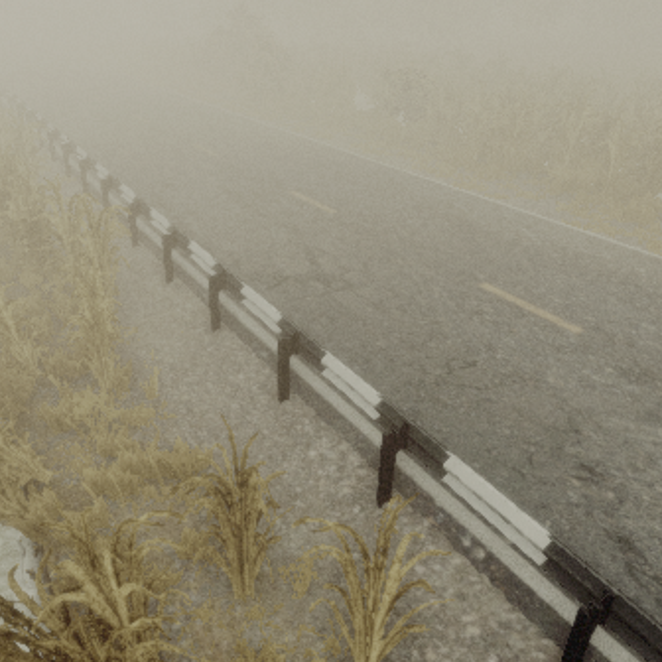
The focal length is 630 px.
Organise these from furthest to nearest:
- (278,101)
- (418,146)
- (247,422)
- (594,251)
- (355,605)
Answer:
(278,101) > (418,146) > (594,251) > (247,422) > (355,605)

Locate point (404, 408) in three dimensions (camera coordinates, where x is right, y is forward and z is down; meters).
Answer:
(0.80, 7.54, 0.89)

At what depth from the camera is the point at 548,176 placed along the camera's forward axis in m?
17.0

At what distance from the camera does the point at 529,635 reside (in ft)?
17.3

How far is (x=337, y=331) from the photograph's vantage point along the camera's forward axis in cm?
901

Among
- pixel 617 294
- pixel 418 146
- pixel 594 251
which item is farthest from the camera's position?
pixel 418 146

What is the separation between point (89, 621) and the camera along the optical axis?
4059 millimetres

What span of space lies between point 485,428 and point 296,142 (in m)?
14.1

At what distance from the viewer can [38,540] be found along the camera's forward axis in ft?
19.3

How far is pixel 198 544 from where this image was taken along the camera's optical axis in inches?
223

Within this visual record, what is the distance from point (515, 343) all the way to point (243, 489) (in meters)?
5.13

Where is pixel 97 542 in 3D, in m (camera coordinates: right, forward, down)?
(-2.08, 5.37, 1.87)

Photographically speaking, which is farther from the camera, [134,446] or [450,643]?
[134,446]

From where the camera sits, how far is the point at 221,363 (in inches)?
337

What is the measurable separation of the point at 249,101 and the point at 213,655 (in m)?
25.6

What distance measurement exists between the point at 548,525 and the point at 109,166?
14.8m

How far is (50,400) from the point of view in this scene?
25.0ft

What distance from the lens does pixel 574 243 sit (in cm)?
1225

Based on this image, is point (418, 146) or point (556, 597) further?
point (418, 146)

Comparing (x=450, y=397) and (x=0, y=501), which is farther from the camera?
(x=450, y=397)

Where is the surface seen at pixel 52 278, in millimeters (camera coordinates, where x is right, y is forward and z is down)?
(-4956, 10528, -933)

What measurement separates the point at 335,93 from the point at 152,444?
19.7 meters
